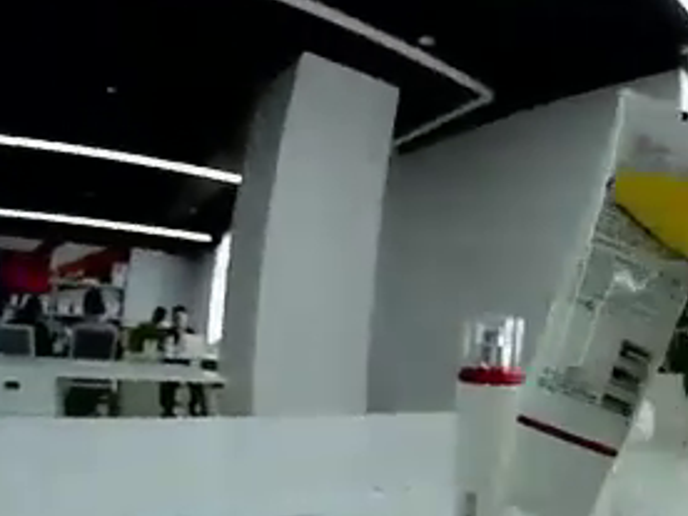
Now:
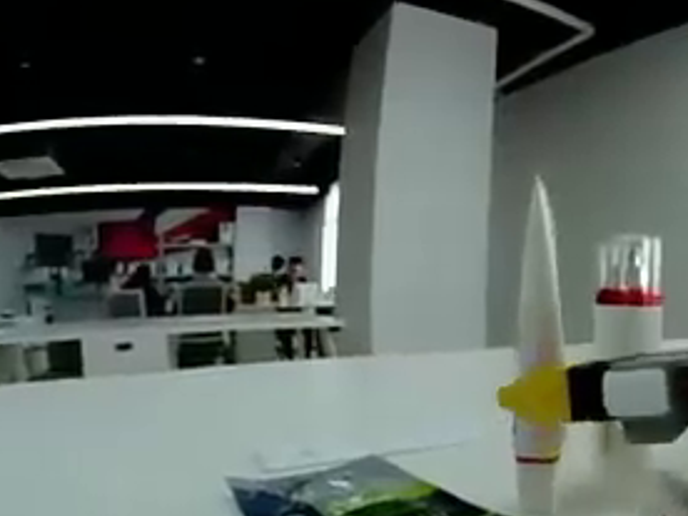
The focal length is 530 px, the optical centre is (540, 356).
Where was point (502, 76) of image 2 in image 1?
[399, 135]
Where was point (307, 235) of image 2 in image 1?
[196, 285]
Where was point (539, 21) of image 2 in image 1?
[441, 82]
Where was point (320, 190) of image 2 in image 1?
[212, 239]
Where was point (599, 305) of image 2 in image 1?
[461, 382]
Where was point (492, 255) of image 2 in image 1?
[376, 317]
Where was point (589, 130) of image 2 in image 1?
[479, 196]
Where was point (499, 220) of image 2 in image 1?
[385, 282]
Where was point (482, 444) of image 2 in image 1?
out of view
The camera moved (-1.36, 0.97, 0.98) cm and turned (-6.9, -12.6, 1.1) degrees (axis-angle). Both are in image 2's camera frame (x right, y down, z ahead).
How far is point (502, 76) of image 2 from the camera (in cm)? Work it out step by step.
In image 1: (399, 135)
Lens distortion: too large to triangulate
Estimated depth ≈ 360.1 cm
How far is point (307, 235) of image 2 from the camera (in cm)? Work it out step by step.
In image 1: (196, 285)
Lens distortion: too large to triangulate
Estimated depth ≈ 462.5 cm
